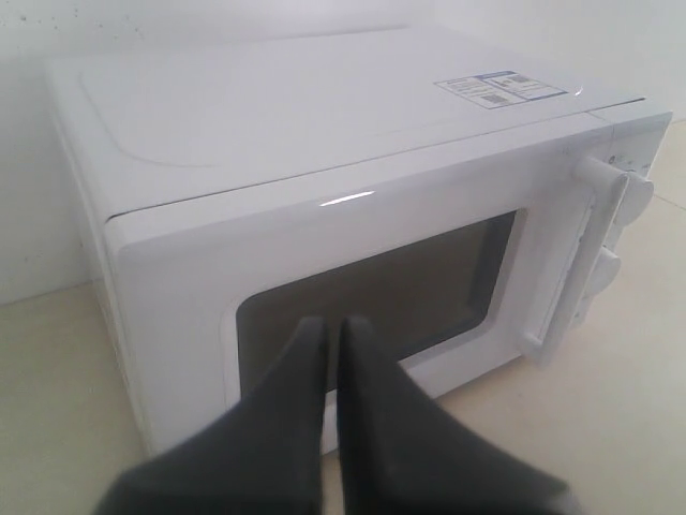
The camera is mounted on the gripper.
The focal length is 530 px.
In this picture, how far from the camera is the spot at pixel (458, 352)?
approximately 448 mm

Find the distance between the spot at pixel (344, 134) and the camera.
approximately 340 mm

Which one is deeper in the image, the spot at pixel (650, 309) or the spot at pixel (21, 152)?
the spot at pixel (650, 309)

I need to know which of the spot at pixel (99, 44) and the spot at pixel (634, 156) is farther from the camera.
the spot at pixel (99, 44)

